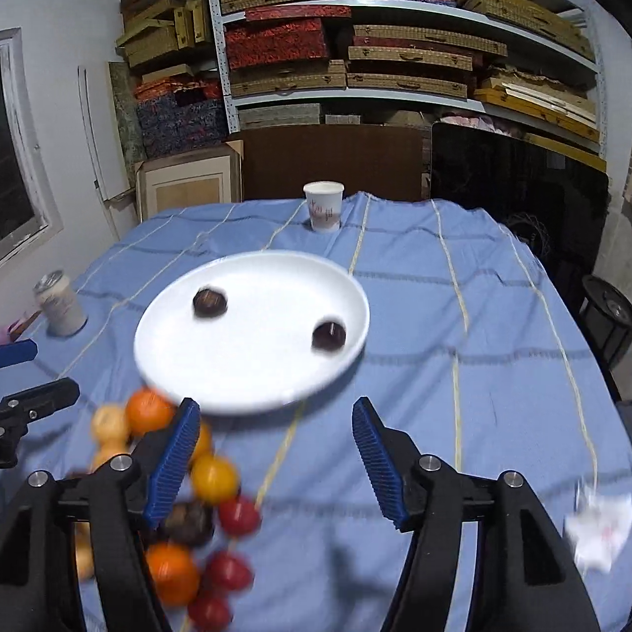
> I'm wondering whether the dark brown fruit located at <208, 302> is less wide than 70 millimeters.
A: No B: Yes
B
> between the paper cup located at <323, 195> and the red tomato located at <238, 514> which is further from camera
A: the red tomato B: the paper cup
B
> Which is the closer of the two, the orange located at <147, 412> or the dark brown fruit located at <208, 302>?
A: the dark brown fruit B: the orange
B
